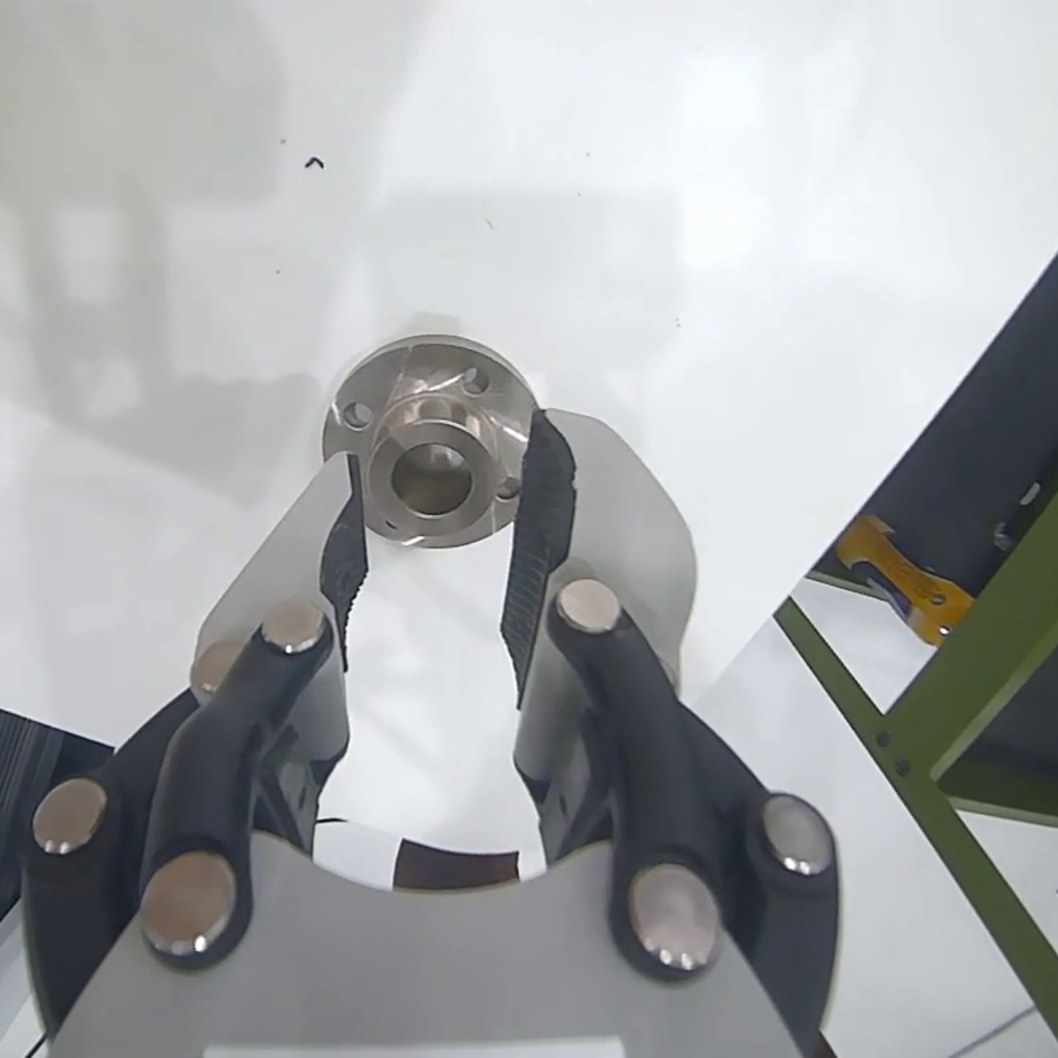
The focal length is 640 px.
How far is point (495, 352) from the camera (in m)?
0.16
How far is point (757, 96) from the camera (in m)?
0.13
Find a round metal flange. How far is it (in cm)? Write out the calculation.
Location: (432, 417)
Edge pixels: (407, 543), (443, 336)
Apparent size = √((443 − 407)² + (543 − 336)²) = 210 px
True size ≈ 5.0 cm
Distance from the camera = focal length × true size ÷ apparent size = 640 × 5.0 ÷ 210 = 15.2 cm
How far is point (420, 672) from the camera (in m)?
0.20
